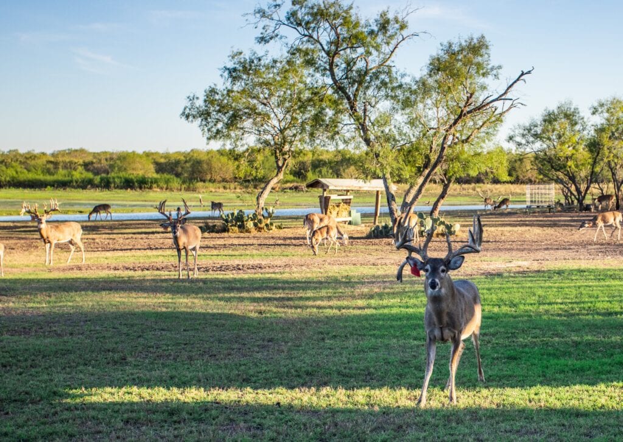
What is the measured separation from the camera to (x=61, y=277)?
1783cm

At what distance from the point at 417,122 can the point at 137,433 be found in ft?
88.0

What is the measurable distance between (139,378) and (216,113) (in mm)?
31597

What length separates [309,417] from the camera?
660 cm

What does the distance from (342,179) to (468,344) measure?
101ft

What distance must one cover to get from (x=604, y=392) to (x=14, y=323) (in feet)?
31.1

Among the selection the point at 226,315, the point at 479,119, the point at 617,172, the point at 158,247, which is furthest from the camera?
the point at 617,172

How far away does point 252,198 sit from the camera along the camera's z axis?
45312mm

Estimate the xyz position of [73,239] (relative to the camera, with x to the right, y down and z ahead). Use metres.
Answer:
(-8.28, 0.65, 23.44)

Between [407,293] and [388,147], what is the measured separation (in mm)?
16420

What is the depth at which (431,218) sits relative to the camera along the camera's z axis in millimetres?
30656

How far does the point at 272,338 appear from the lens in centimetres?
1059

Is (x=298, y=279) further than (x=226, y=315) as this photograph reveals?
Yes

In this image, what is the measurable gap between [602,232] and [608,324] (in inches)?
878

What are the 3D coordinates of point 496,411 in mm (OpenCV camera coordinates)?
(1846, 1907, 6719)

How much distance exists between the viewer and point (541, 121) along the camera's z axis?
171ft

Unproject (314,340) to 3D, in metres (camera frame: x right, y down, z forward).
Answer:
(0.04, 1.84, 10.42)

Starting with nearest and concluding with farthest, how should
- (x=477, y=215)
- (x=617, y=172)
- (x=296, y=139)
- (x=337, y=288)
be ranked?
(x=477, y=215) < (x=337, y=288) < (x=296, y=139) < (x=617, y=172)

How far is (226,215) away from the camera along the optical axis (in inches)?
1405

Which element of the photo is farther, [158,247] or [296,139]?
[296,139]

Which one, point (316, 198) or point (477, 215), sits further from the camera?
point (316, 198)

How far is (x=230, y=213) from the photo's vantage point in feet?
117

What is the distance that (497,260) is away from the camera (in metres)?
21.0
